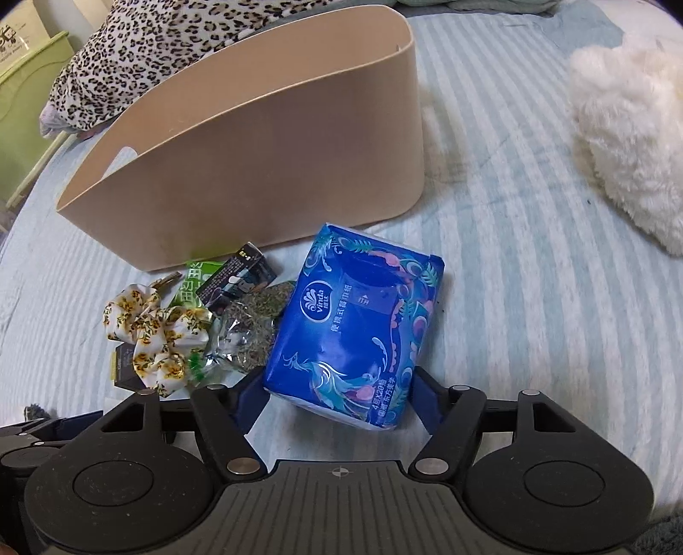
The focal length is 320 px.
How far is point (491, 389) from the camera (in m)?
0.149
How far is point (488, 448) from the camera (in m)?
0.123
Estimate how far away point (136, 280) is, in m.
0.268
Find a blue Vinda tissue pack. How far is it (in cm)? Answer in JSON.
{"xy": [359, 311], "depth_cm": 14.5}
